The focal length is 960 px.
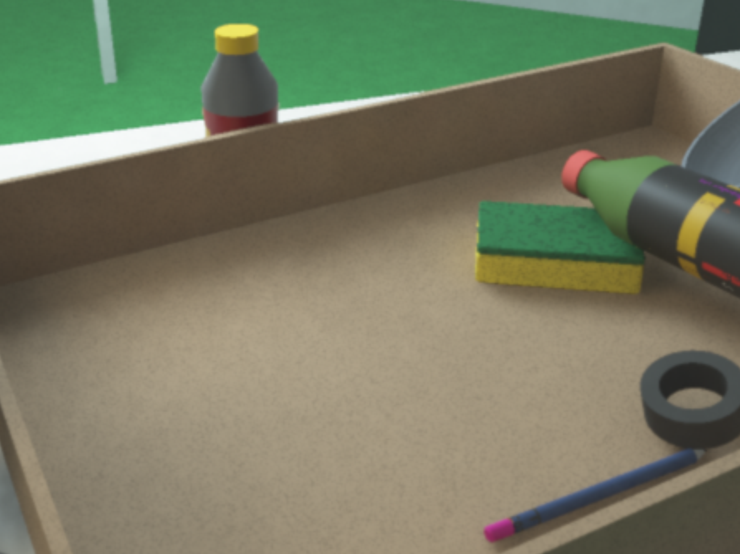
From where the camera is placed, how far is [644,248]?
0.589m

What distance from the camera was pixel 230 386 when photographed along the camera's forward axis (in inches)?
20.95

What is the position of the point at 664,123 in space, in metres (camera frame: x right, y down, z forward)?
(0.253, -0.133, 0.846)

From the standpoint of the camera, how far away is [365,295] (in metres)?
0.615

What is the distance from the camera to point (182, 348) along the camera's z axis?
1.844 feet

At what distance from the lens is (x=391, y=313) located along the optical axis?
0.597m

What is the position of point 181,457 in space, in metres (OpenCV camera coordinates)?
(-0.095, 0.090, 0.482)

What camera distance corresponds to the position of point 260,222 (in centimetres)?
69.7

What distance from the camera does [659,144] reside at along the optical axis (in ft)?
2.700

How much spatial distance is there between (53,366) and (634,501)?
33.2cm

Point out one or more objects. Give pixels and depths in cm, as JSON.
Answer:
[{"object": "sponge", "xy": [553, 248], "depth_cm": 61.2}, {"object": "pen", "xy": [590, 495], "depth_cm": 45.8}, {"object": "bottle", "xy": [717, 232], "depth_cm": 53.5}]

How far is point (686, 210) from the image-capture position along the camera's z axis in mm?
553
